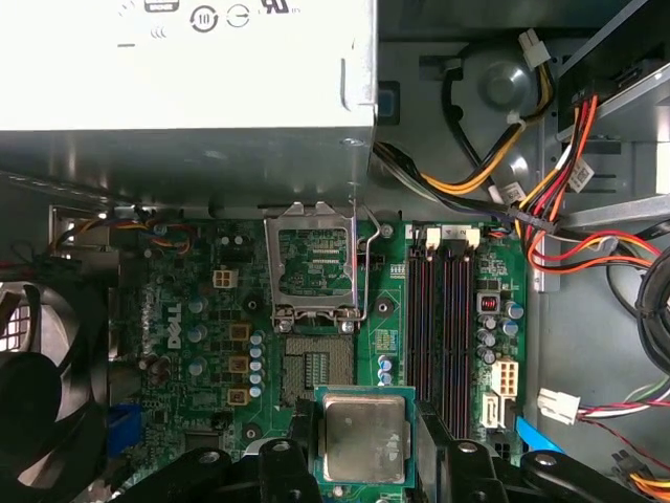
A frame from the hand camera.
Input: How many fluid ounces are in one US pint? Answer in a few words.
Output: 16 US fluid ounces
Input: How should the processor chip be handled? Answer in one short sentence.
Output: Hold it by its edges and avoid touching the contacts on its underside.
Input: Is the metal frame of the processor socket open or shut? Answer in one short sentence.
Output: The metal frame of the socket is open.
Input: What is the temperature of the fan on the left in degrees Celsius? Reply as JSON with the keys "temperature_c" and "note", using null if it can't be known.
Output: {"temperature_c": null, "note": "The photo can't show the fan's temperature."}
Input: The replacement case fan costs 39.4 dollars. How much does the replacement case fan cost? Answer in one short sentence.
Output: The replacement case fan costs 39.4 dollars.
Input: Which is the closer of the two, the cpu seen at <363, 436> or the power supply seen at <190, 63>?
Output: The power supply
